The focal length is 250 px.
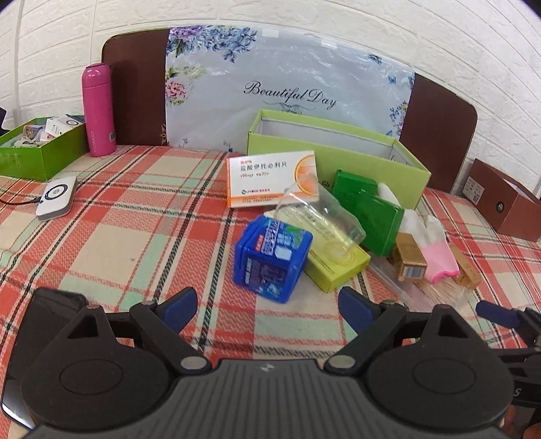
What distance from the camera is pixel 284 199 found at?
0.30 meters

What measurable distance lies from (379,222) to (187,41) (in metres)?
0.44

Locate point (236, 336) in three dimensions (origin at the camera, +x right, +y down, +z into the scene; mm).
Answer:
(-25, 89, 192)

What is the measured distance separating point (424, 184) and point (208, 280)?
0.33 metres

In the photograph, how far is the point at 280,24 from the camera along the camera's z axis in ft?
1.15

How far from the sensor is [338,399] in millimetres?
45

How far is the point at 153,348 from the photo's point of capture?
0.07 meters

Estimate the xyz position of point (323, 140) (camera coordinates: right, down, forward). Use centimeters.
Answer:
(10.8, -16.8, 45.2)

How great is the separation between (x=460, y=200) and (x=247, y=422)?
0.65 meters

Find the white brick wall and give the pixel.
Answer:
(439, 36)

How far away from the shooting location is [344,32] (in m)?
0.35

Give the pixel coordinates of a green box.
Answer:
[40,148]

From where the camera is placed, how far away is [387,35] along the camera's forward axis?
1.117 ft

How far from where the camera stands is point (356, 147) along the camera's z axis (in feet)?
1.48

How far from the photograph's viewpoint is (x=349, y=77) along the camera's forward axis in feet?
1.27

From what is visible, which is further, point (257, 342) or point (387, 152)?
point (387, 152)

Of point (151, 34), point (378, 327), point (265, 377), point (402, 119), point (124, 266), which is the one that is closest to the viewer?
point (265, 377)

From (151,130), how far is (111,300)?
393mm

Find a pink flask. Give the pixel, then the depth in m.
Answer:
(97, 111), 0.367 m

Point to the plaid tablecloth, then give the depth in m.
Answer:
(135, 243), 0.252 m

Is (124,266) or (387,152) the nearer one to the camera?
(124,266)
